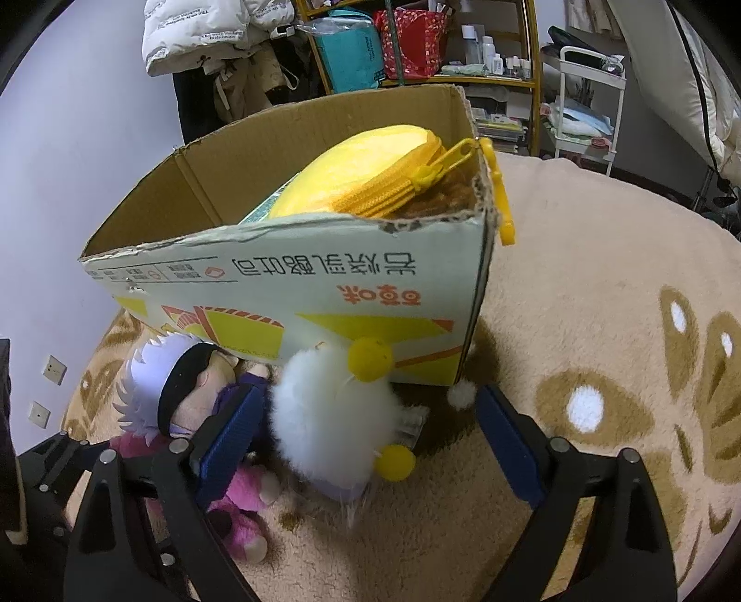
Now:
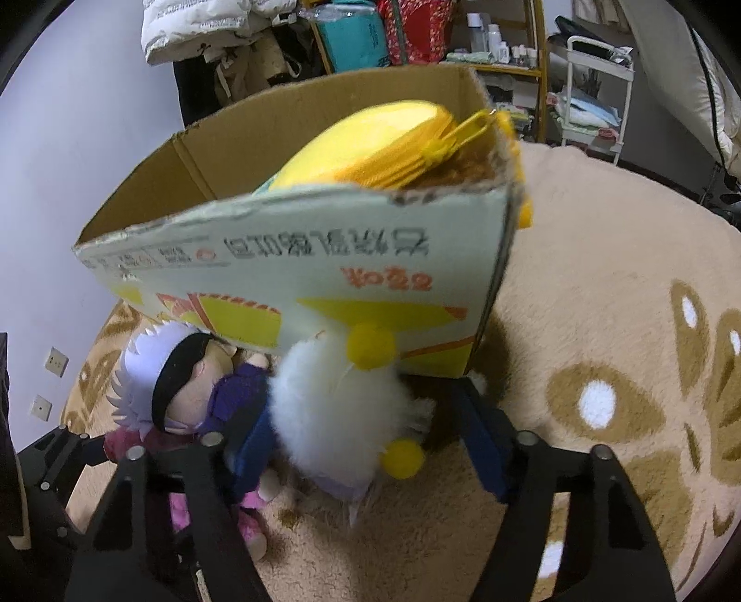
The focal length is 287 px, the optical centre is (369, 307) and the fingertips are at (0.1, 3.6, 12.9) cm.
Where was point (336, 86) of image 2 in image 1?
[334, 107]
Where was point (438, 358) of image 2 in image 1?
[429, 367]
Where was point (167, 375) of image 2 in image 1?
[172, 384]
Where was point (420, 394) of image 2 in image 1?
[413, 401]
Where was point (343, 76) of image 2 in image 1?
[341, 96]
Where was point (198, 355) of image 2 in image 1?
[202, 365]
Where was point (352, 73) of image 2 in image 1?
[349, 94]
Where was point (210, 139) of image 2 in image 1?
[212, 155]
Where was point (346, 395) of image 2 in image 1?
[345, 403]
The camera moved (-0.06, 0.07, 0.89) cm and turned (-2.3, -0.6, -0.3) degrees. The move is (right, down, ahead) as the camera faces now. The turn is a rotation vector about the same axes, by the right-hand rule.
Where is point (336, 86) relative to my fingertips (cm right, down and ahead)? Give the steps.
Same point in image 1: (334, 107)
Lens distortion: too large to triangulate
Depth ≈ 14.3 cm
Right of the camera ≈ -2.1 cm
Down from the camera ≈ -14.2 cm
Offset = (right, down, depth) - fingertips = (-2.1, -14.2, 14.3) - (0.1, 3.6, 12.9) = (-2.2, -17.8, 1.4) cm
Would the fingertips close on that exact spot? no
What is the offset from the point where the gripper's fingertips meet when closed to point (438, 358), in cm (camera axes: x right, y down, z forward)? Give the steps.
Same point in image 1: (429, 367)
Lens distortion: small
With the camera's turn undone = (429, 367) rotated by (2.3, 0.6, 0.3) degrees = (431, 356)
Parallax in x = 431 - 438 = -7 px, too small to triangulate
Depth ≈ 11.9 cm
Right of the camera ≈ 3.0 cm
Down from the camera ≈ 2.2 cm
Offset = (right, down, depth) - fingertips = (3.0, 2.2, 11.9) - (0.1, 3.6, 12.9) = (2.9, -1.4, -1.0) cm
Would the fingertips close on that exact spot? maybe
